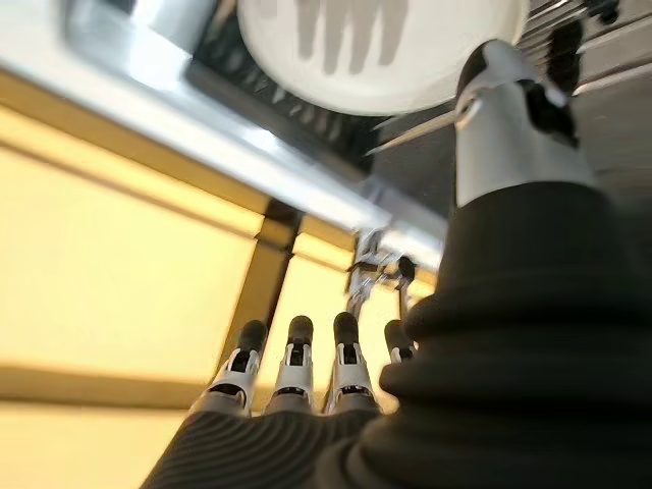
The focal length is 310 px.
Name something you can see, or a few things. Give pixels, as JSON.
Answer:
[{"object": "plate", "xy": [377, 52]}]

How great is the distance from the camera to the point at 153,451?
41.4 cm
